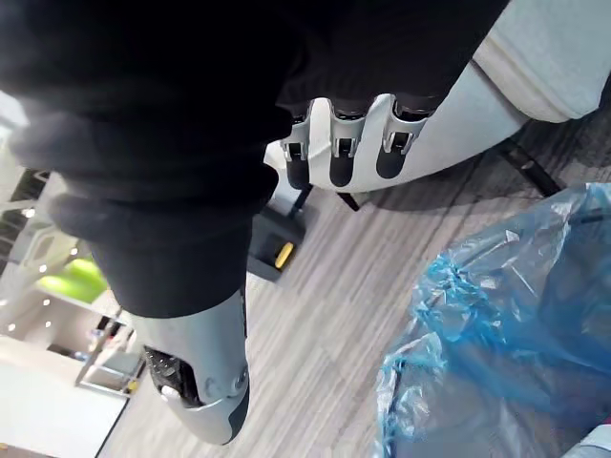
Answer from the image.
Where along the depth axis is the spot at x=491, y=63, counting from the camera in inches? A rough figure will do.
Answer:
12 inches
The spot at x=468, y=55 vs the spot at x=246, y=380, which is nearer the lens?
Answer:
The spot at x=468, y=55
Range to the spot at x=157, y=230 in inches? A rough figure will do.
Answer:
2 inches
